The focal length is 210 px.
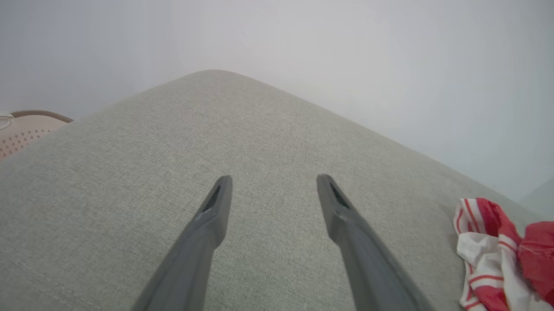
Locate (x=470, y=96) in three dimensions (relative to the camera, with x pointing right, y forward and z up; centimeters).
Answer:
(50.6, 53.3, 13.2)

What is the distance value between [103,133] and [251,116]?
198 mm

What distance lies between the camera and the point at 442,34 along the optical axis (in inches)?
18.96

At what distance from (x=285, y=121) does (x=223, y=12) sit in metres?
0.43

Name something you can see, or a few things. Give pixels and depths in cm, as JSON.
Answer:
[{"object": "garment", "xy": [497, 259], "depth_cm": 21.7}]

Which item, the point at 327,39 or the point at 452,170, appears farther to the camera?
the point at 327,39

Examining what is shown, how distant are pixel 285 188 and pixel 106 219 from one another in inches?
6.81

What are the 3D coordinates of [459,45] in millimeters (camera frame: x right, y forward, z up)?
(435, 483, 244)

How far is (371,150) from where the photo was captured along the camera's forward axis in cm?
37.6

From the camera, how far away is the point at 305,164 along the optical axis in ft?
0.95

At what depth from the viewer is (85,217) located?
0.564ft

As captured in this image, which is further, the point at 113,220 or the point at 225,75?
the point at 225,75

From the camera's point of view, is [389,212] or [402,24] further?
[402,24]

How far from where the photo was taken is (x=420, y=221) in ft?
0.89

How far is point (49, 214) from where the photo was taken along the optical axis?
0.17 meters

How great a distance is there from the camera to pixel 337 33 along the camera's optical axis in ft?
1.77

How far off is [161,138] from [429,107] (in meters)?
0.65

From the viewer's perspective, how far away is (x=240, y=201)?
0.22m
